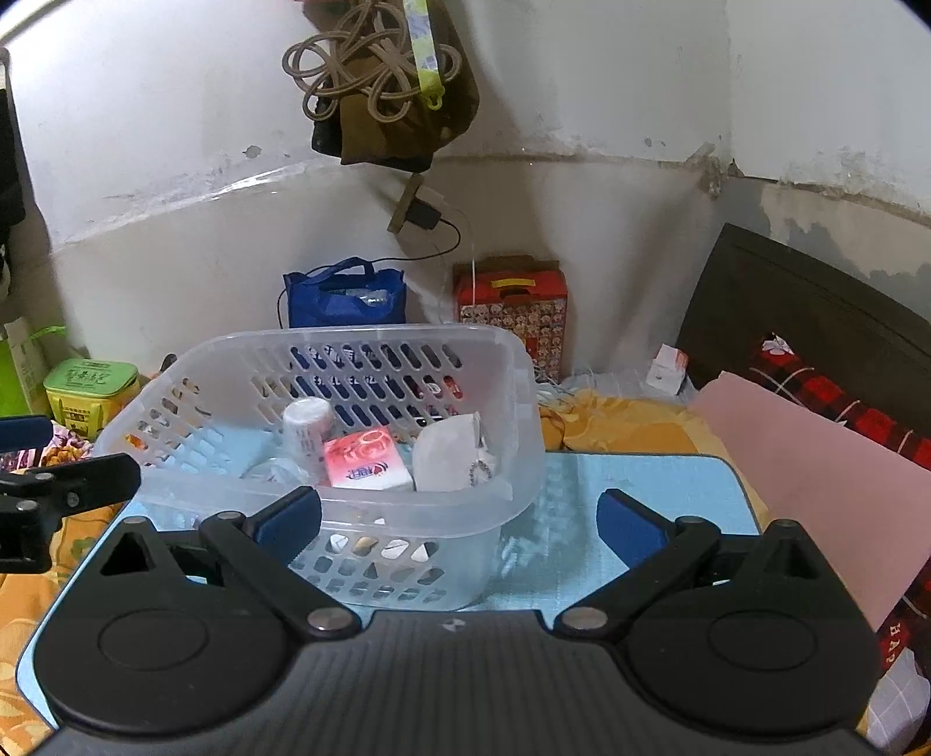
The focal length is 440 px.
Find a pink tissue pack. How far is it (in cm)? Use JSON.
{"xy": [366, 460], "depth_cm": 29.4}
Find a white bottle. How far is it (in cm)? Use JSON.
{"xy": [305, 433], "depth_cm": 31.5}
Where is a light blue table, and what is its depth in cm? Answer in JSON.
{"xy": [657, 488], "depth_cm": 33.3}
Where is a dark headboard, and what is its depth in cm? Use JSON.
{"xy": [814, 314], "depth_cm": 67.7}
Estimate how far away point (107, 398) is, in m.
0.761
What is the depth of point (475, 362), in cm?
32.9
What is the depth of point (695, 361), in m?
1.033
